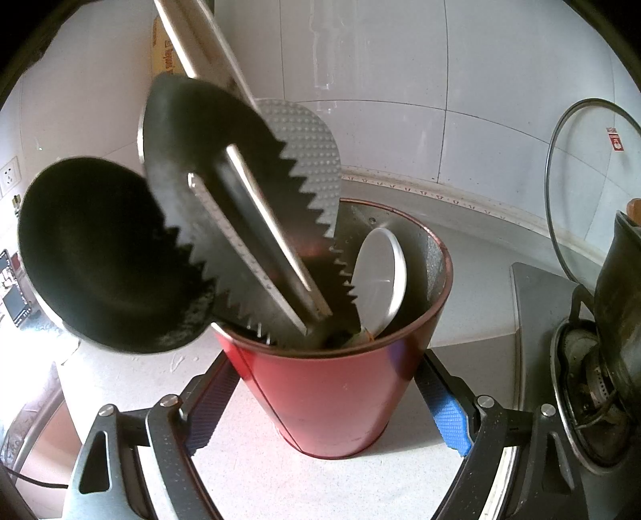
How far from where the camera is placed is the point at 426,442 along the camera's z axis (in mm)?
127

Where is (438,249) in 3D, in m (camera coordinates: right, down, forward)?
(0.045, -0.012, 0.086)

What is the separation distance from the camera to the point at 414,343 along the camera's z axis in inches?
2.62

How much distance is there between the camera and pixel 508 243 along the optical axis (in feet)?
0.981

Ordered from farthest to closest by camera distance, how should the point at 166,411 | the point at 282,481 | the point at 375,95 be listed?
the point at 375,95 > the point at 282,481 > the point at 166,411

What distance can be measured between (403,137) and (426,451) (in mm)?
413

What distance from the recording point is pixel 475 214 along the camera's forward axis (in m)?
0.321

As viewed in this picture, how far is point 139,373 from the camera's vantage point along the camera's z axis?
15.9 centimetres

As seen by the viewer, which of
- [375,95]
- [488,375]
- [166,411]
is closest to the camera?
[166,411]

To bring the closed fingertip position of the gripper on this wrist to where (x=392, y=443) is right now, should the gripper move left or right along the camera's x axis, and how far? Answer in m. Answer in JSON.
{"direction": "right", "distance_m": 0.045}

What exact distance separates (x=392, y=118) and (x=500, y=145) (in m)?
0.178

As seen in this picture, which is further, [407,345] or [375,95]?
[375,95]

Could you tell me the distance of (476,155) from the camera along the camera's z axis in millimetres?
283

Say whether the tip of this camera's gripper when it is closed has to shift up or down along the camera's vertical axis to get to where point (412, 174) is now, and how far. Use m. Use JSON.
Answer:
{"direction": "up", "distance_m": 0.214}

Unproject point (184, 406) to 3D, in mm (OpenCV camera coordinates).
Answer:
(-45, 42, 65)

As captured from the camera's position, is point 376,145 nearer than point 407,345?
No

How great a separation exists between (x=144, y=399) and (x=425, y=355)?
7.98 inches

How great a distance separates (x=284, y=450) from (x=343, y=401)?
0.093 m

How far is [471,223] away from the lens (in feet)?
1.075

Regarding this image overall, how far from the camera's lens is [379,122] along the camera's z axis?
0.343 m

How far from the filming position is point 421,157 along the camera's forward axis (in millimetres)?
340

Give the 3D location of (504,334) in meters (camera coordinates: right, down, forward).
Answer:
(0.178, 0.052, 0.185)

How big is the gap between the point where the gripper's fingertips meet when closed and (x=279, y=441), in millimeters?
73

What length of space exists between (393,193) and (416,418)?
34.7cm

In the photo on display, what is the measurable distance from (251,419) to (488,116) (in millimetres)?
452

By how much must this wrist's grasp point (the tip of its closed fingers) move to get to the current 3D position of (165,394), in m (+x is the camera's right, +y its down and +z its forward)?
(-0.123, 0.053, 0.021)

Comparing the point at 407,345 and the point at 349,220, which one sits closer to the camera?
the point at 407,345
